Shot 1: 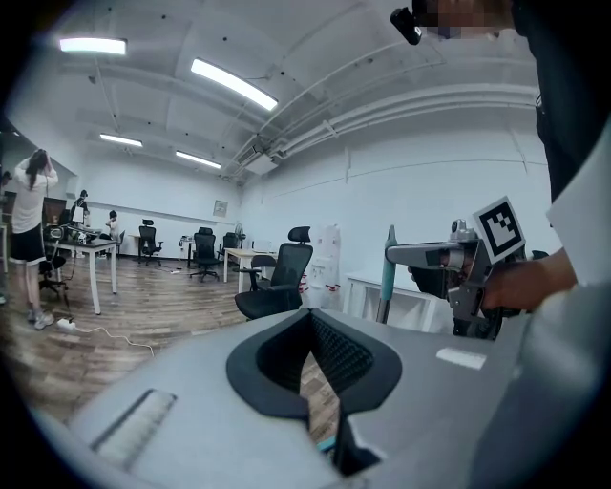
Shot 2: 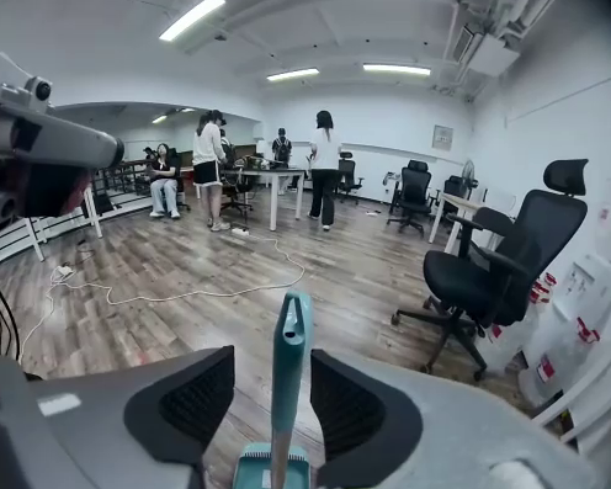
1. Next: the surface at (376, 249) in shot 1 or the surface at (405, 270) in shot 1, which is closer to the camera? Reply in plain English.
Between the surface at (376, 249) in shot 1 and the surface at (405, 270) in shot 1, the lens is nearest to the surface at (405, 270) in shot 1.
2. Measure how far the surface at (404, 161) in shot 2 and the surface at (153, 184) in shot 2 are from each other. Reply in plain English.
Going straight from the surface at (404, 161) in shot 2 to the surface at (153, 184) in shot 2 covers 5.22 m.
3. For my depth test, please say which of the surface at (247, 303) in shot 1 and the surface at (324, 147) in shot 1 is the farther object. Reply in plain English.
When the surface at (247, 303) in shot 1 and the surface at (324, 147) in shot 1 are compared by camera distance, the farther is the surface at (324, 147) in shot 1.
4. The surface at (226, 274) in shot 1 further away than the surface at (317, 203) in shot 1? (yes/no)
Yes
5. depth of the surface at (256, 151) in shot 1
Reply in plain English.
The surface at (256, 151) in shot 1 sits 2.60 m from the camera.
